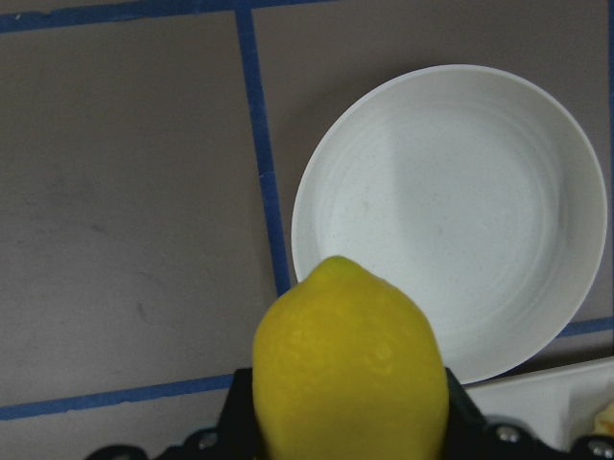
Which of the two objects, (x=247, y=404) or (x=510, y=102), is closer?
(x=247, y=404)

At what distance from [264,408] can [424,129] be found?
0.21m

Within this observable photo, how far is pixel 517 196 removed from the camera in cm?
29.6

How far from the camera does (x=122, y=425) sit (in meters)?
0.30

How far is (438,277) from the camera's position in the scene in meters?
0.30

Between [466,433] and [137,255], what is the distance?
0.752 feet

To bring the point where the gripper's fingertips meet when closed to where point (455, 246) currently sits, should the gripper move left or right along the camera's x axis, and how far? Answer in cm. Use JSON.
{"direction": "right", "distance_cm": 8.6}

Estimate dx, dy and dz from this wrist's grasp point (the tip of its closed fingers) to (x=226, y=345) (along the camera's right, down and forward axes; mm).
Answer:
(-67, 20, 141)

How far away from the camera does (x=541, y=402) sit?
32.7cm

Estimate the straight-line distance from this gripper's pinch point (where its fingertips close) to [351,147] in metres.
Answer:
0.16

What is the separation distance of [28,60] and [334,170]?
0.19 meters

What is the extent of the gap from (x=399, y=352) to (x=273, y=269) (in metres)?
0.17

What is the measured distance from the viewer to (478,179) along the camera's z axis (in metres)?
0.29

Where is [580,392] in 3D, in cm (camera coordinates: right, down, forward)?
(20.1, 12.0, 32.8)

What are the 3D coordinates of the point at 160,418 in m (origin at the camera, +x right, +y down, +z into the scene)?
(-0.102, 0.129, 0.306)

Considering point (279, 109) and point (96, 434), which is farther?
point (96, 434)

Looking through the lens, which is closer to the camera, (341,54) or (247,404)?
(247,404)

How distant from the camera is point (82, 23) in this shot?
260 mm

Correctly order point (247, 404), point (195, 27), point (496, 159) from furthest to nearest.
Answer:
1. point (496, 159)
2. point (195, 27)
3. point (247, 404)

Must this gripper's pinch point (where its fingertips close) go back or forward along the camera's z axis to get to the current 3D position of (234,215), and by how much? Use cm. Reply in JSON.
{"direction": "forward", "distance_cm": 12.6}

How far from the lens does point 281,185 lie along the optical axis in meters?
0.28

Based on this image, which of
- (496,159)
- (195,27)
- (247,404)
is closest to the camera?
(247,404)

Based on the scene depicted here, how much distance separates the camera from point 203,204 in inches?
11.15

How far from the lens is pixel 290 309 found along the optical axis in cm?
14.2

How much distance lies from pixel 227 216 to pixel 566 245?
225 mm

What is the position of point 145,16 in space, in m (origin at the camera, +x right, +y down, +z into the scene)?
(-0.096, -0.126, 0.262)

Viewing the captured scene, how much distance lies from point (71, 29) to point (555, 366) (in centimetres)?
39.3
